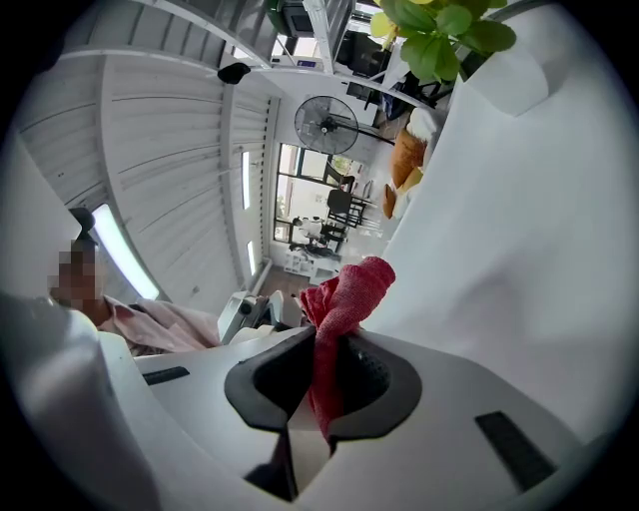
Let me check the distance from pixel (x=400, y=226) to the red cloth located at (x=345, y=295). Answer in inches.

8.1 inches.

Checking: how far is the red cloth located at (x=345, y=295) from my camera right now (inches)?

3.9 inches.

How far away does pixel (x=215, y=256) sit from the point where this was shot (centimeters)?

279.4 centimeters.

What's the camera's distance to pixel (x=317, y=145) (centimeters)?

164.6 centimeters.

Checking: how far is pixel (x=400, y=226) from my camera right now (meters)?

0.249 meters.

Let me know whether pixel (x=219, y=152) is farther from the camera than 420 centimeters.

No.

